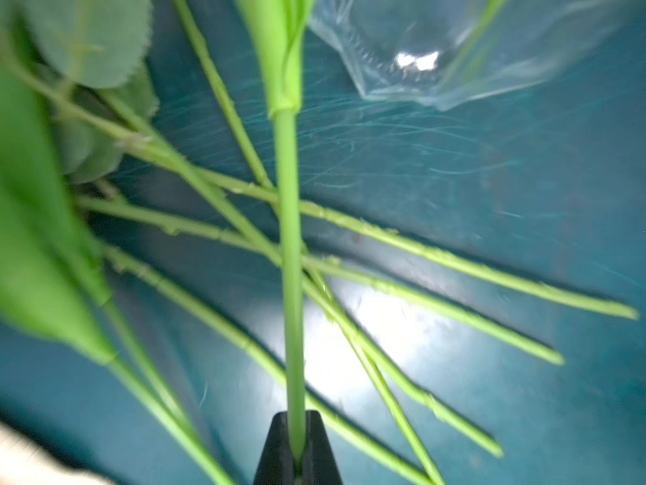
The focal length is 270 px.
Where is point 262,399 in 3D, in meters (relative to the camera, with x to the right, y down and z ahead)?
(-0.032, 0.078, 0.138)

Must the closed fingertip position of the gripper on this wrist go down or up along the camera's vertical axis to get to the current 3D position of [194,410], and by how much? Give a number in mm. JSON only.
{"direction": "down", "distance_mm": 28}

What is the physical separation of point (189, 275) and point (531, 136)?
163 millimetres

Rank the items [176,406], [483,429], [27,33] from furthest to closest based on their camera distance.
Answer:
[483,429] → [176,406] → [27,33]

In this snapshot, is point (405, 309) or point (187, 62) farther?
point (405, 309)

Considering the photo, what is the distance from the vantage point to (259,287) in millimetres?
127

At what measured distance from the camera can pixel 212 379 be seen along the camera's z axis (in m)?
0.133

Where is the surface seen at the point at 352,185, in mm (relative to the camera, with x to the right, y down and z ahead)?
(12, -23, 123)

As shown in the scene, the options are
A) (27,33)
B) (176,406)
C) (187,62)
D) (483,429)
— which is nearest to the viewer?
(27,33)

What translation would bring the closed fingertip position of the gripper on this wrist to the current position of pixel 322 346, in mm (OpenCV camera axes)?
(6, -6, 44)

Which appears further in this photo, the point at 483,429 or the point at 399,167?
the point at 483,429

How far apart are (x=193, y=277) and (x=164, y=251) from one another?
17mm

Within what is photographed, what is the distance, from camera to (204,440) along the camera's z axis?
13.9cm

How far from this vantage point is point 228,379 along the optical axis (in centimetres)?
13.4

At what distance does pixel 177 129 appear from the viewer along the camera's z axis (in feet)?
0.366

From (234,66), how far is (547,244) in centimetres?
15.9

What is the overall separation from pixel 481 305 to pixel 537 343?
3.9 centimetres

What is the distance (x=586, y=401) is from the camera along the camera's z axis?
15.8cm

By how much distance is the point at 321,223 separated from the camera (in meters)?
0.125

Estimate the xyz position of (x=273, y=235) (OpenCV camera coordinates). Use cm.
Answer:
(-2.3, -0.2, 12.3)

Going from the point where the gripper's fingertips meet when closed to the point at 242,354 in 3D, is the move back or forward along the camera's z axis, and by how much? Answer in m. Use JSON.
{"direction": "forward", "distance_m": 0.040}

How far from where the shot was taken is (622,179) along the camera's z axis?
13.6 centimetres

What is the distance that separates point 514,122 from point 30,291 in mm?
196

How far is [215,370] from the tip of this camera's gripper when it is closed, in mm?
64

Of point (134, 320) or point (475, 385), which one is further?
point (475, 385)

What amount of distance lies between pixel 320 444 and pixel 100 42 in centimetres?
12.5

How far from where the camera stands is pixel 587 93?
0.127m
